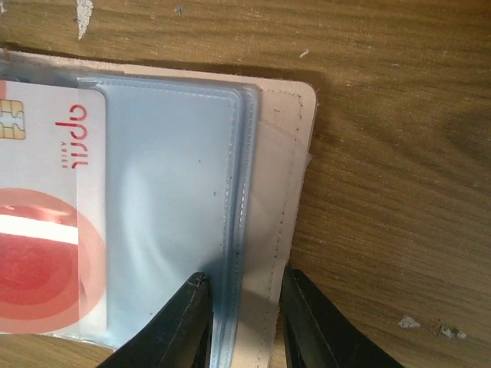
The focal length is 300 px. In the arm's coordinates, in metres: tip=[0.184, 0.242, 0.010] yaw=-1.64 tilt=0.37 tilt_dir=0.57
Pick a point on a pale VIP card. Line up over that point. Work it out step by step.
Pale VIP card: at (51, 126)
Going straight down, the gripper lands at: (248, 286)
Error right in the picture ≈ -0.059 m
Error up in the picture ≈ 0.052 m
Picture right, in the arm's axes = (cos(yaw), sin(yaw)) = (cos(-1.64), sin(-1.64)) = (-0.069, -0.998)
Picture up, in the arm's axes = (-sin(yaw), cos(yaw)) = (0.998, -0.069)
Move = error right × picture right + error up × picture up = -0.059 × (-0.069, -0.998) + 0.052 × (0.998, -0.069) = (0.056, 0.055) m
Goal = tip + move = (0.184, 0.242) + (0.056, 0.055) = (0.240, 0.297) m
Distance to move = √(0.056² + 0.055²) = 0.078 m
Lined up already (within 0.02 m)? 0.078 ≥ 0.02, so no
